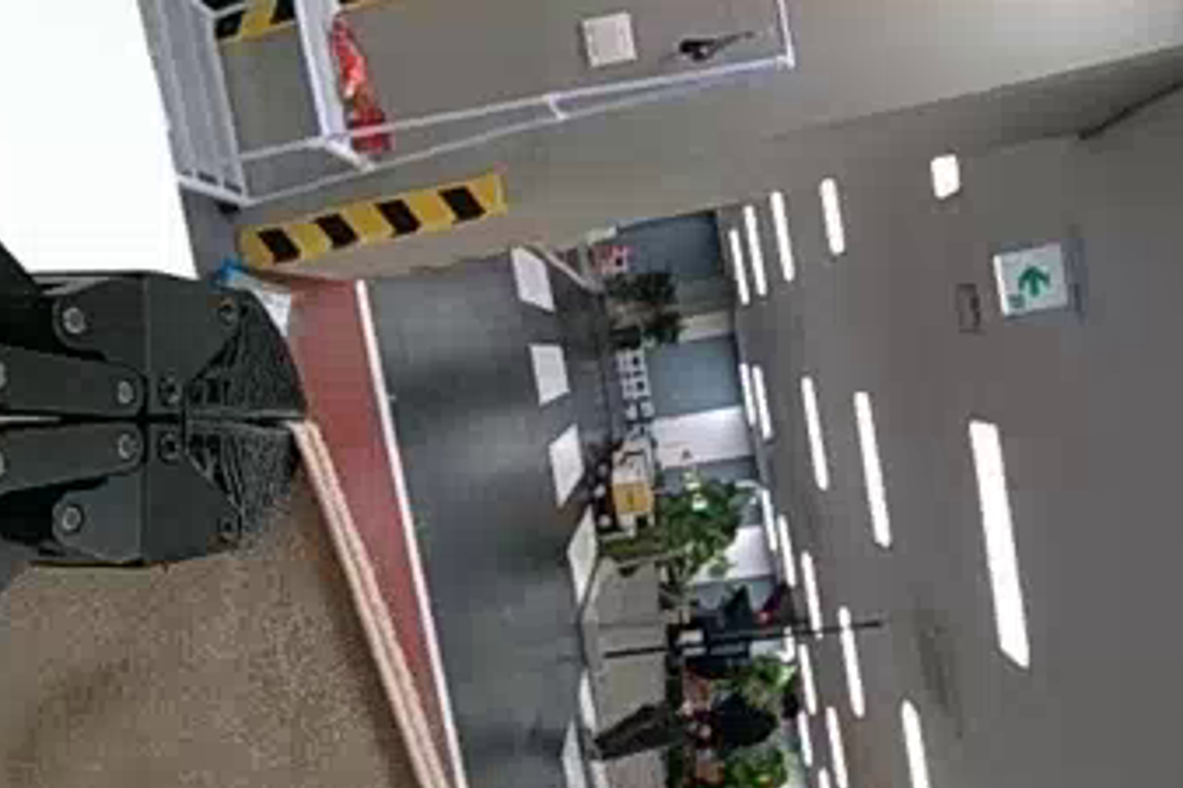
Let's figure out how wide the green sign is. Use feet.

roughly 0.7 ft

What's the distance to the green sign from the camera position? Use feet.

roughly 9.0 ft

